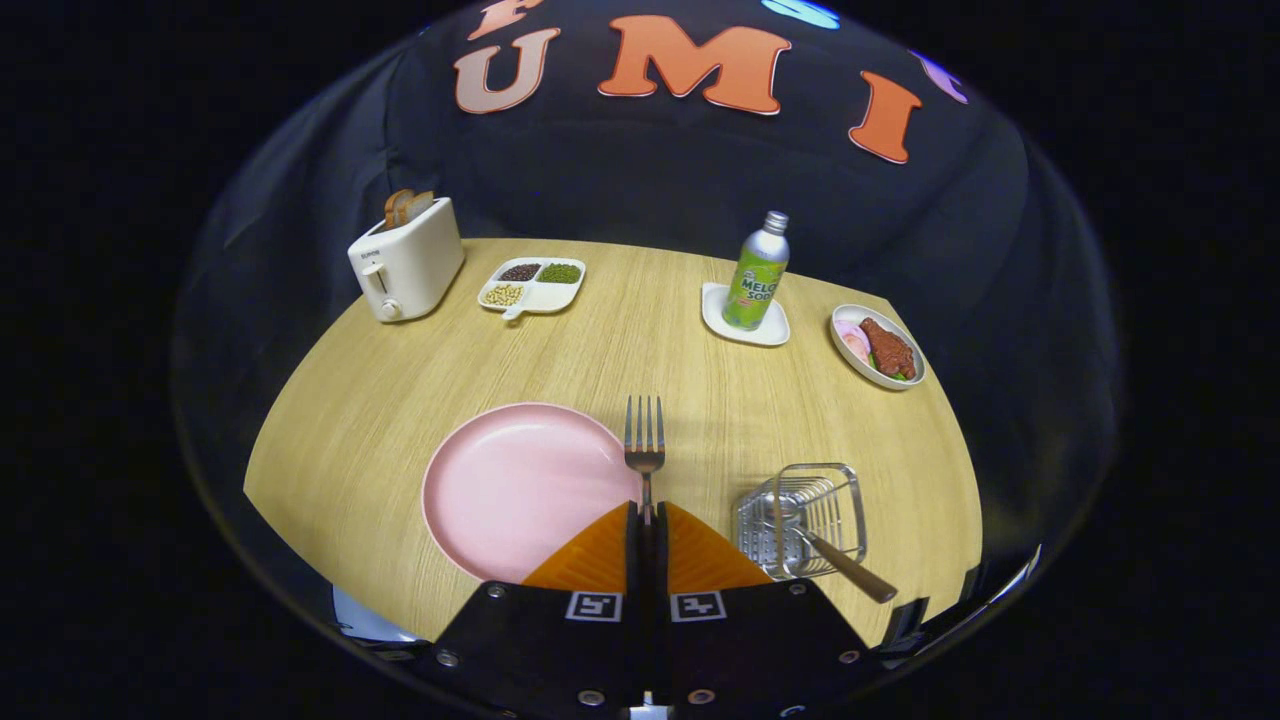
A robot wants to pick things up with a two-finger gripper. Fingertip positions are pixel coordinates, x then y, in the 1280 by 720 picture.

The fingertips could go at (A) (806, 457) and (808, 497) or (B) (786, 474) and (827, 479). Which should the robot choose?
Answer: A

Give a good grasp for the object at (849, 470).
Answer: [[758, 525], [853, 532]]

